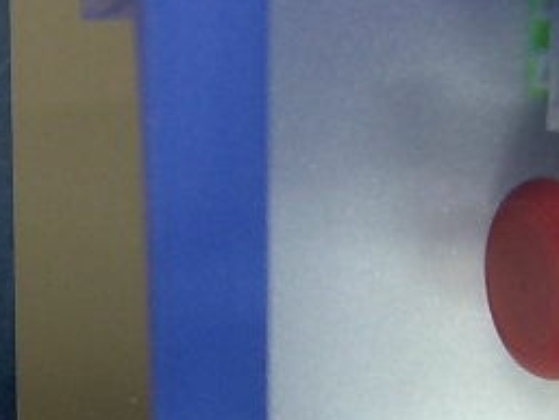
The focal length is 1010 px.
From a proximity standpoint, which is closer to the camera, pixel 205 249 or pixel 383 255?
pixel 205 249

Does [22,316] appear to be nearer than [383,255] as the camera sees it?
No

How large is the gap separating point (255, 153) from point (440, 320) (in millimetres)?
197

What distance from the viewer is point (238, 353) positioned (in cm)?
9.7

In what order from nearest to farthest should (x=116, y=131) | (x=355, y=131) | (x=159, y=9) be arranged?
(x=159, y=9) → (x=355, y=131) → (x=116, y=131)

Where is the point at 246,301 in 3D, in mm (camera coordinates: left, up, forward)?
(3, -9, 96)

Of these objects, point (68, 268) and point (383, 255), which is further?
point (68, 268)

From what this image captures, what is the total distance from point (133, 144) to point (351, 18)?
8.7 centimetres

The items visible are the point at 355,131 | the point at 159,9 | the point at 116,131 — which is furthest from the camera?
the point at 116,131

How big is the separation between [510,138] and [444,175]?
0.063ft

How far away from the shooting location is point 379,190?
274mm

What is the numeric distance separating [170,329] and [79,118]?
23.0cm

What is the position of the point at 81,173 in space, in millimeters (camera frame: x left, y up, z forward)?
(63, 12, 317)

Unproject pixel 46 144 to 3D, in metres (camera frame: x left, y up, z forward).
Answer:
(0.074, 0.021, 0.316)

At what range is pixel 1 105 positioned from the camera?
31.4 cm

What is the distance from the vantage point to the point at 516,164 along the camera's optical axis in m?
0.277

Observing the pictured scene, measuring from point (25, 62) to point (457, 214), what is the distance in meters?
0.140

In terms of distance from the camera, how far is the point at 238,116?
0.303ft

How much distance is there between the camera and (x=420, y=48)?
0.269 m

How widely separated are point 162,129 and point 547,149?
0.203m

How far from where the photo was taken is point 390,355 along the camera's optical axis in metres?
0.282

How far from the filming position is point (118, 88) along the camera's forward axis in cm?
31.3

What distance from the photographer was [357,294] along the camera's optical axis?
27.8 centimetres
